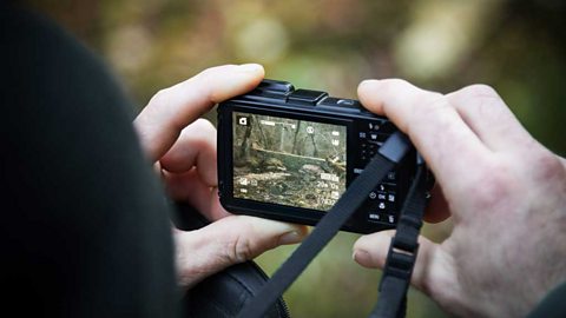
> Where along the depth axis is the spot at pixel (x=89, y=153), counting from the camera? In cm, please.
56.4
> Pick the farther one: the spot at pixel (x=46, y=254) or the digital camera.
digital camera
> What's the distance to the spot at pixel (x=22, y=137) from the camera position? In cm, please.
55.5
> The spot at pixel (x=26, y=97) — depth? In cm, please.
55.7
